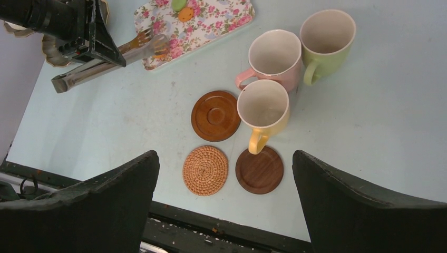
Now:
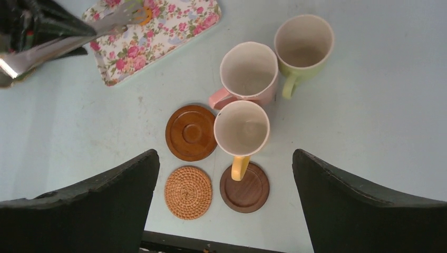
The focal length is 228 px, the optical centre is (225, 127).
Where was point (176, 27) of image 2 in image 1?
[213, 24]
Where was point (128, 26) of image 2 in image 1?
[172, 22]
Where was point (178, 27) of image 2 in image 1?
[215, 24]
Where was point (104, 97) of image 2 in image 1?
[142, 80]
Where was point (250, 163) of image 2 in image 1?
[267, 146]
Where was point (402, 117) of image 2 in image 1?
[422, 115]
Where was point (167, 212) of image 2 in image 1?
[183, 187]
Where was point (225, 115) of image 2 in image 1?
[249, 92]
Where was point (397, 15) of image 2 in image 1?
[422, 21]
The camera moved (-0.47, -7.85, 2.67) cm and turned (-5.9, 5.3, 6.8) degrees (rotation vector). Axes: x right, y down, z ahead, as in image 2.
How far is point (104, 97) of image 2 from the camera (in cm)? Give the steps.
In image 1: (142, 80)
Lens distortion: small
Corrected for the turn = (142, 80) rotated by (5.9, -5.3, -6.8) degrees = (108, 65)
Disparity in y = 65 - 97 = -32 px
Pixels from centre = 65 - 127 = -62 px
Depth = (focal length * move down - pixels from centre * move ahead) / disparity = (228 * (-7.85) - (-62) * 2.67) / (-32) = (-1789.8 - (-165.54)) / (-32) = -1624.26 / (-32) = 50.8 cm
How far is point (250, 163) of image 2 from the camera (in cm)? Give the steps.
In image 1: (267, 146)
Lens distortion: small
Corrected for the turn = (267, 146) rotated by (5.9, -5.3, -6.8) degrees = (246, 119)
Disparity in y = 119 - 163 = -44 px
Pixels from centre = 119 - 127 = -8 px
Depth = (focal length * move down - pixels from centre * move ahead) / disparity = (228 * (-7.85) - (-8) * 2.67) / (-44) = (-1789.8 - (-21.36)) / (-44) = -1768.44 / (-44) = 40.2 cm
